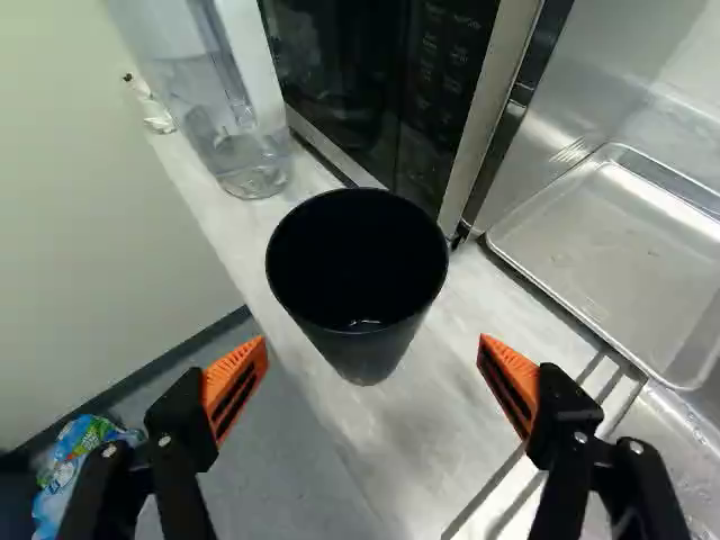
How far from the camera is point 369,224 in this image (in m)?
0.174

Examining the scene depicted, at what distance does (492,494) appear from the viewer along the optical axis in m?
0.217

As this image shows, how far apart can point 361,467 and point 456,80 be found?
11.76 inches

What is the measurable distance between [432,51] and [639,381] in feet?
1.118

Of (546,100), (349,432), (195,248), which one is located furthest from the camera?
(195,248)

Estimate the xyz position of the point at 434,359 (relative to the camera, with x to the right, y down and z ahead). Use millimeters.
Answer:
(65, 78, 272)

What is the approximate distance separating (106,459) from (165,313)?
108.6cm

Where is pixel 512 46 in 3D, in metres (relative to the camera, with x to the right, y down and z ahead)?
(0.073, -0.120, 0.134)

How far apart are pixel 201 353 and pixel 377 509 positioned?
3.905 ft

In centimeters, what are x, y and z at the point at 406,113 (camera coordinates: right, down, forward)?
(3.0, -13.6, 21.6)

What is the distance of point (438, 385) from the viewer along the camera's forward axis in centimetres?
26.0

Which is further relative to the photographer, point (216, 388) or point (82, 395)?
point (82, 395)

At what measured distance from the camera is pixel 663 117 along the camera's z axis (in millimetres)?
370

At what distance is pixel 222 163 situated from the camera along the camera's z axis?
1.074 feet

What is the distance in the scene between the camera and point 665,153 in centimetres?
38.7

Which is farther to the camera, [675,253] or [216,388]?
[675,253]

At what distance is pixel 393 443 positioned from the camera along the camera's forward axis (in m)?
0.238

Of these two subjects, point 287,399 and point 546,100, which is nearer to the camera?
point 546,100

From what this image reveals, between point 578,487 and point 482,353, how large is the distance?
0.302 ft

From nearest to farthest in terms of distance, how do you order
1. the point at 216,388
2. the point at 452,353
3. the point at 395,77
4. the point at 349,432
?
the point at 216,388 < the point at 395,77 < the point at 349,432 < the point at 452,353

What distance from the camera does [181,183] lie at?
0.397 m

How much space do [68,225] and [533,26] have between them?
906 millimetres

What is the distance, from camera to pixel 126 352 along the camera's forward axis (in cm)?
97.4
